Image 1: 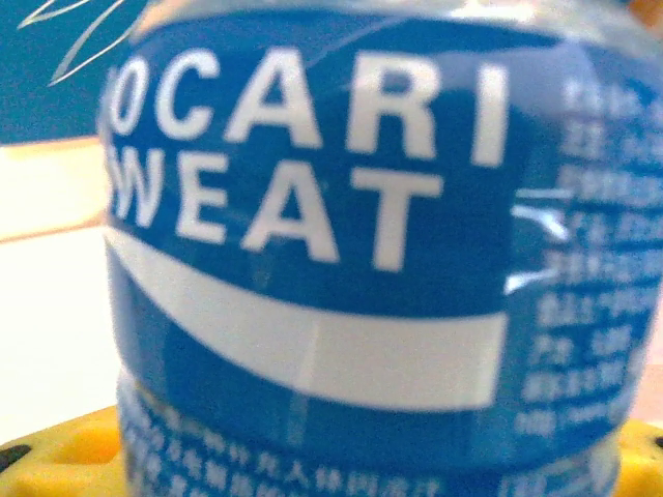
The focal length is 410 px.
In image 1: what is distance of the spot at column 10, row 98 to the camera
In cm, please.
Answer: 31.3
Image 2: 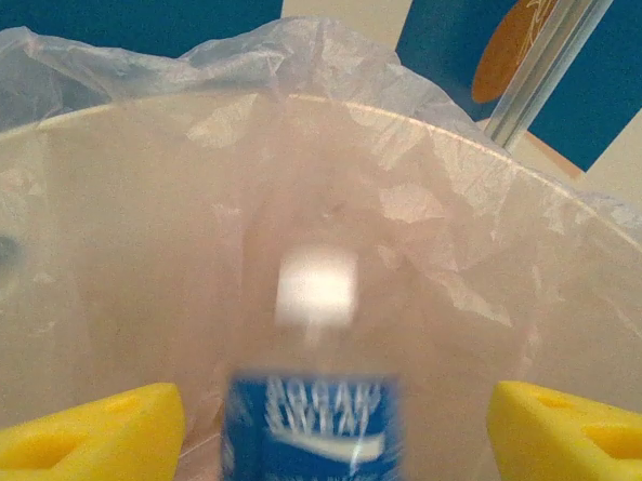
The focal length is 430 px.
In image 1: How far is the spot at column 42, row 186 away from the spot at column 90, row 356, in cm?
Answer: 17.2
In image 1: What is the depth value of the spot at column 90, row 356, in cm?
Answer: 39.2
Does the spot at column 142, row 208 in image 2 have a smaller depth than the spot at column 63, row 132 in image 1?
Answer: yes
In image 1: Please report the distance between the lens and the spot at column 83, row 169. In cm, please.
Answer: 39.4
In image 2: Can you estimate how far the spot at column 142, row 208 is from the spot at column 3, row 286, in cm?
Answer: 4.9
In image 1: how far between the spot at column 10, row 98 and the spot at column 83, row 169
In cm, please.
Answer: 9.0
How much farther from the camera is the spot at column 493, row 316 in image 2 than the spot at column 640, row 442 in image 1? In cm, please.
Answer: 14.1
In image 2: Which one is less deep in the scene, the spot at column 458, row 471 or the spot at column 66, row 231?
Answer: spot at column 66, row 231
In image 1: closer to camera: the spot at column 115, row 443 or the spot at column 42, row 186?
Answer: spot at column 115, row 443
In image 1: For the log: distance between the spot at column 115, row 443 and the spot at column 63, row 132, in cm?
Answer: 37.2
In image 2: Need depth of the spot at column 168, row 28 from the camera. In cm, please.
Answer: 23.7
